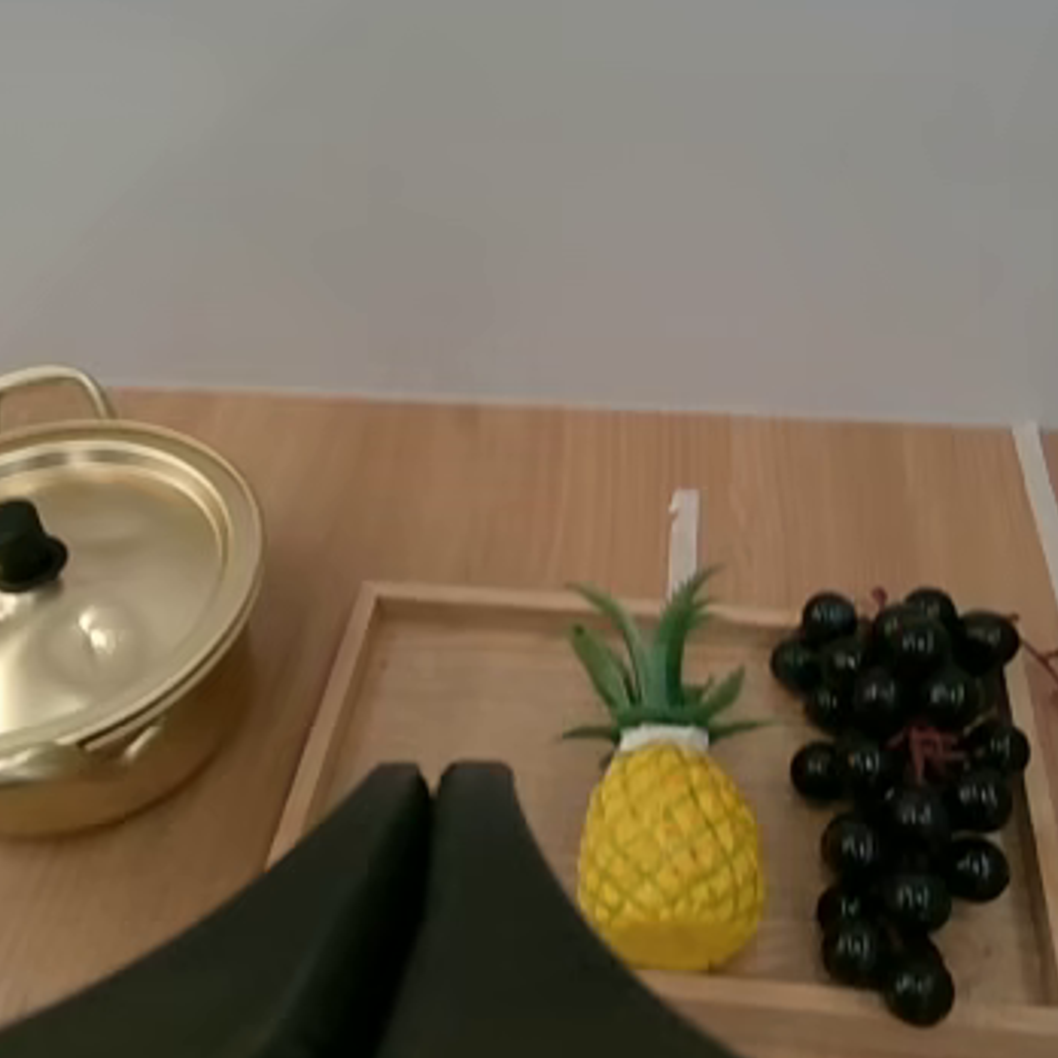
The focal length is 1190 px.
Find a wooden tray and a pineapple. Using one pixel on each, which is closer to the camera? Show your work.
Wooden tray: pixel (445, 673), depth ≈ 46.6 cm
Pineapple: pixel (667, 864), depth ≈ 34.1 cm
Compare the depths: 34.1 < 46.6
Closer: pineapple
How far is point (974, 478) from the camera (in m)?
0.551
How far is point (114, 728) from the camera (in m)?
0.376
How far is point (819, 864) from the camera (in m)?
0.401
